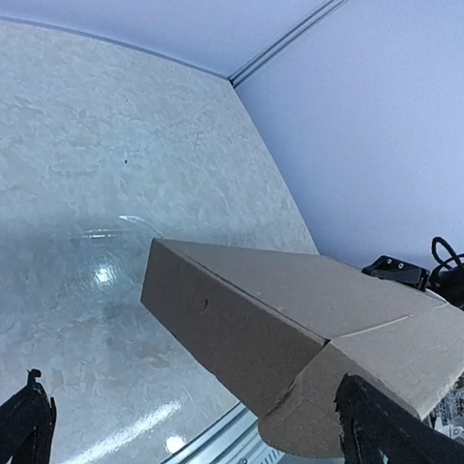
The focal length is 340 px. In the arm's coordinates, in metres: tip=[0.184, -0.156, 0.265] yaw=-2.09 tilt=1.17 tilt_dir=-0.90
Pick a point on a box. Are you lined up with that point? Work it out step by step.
Box: pixel (277, 323)
Where the gripper would land if lowered straight down: (8, 404)
Error right in the image: about 0.072 m
Error up in the image: about 0.043 m
Image right, in the arm's axes = (cos(yaw), sin(yaw)) = (cos(-2.09), sin(-2.09)) = (-0.496, -0.868)
Image up, in the arm's axes = (-sin(yaw), cos(yaw)) = (0.868, -0.496)
Move = error right * image right + error up * image up = 0.072 * (-0.496, -0.868) + 0.043 * (0.868, -0.496) = (0.002, -0.084) m
Target = tip + move = (0.184, -0.156) + (0.002, -0.084) = (0.186, -0.240) m
Distance to move = sqrt(0.002^2 + (-0.084)^2) = 0.084 m
Lined up (within 0.02 m)? 0.084 >= 0.02, so no
